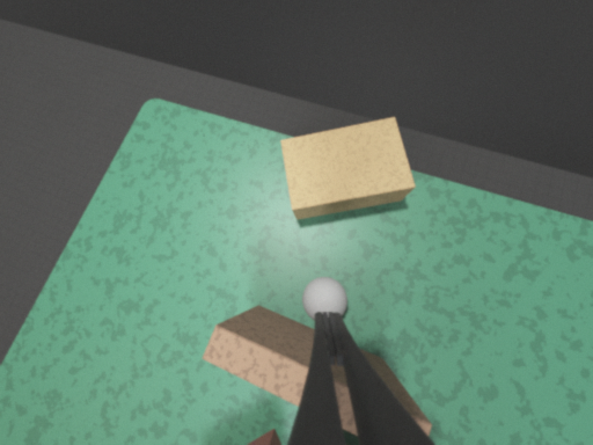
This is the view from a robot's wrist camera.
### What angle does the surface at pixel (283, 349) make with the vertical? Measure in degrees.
about 1°

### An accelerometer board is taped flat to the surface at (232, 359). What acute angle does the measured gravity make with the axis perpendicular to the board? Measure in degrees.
about 0°

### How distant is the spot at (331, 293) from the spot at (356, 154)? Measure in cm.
about 12.5 cm

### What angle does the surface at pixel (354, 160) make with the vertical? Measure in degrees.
about 90°

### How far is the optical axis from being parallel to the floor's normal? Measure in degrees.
about 14°

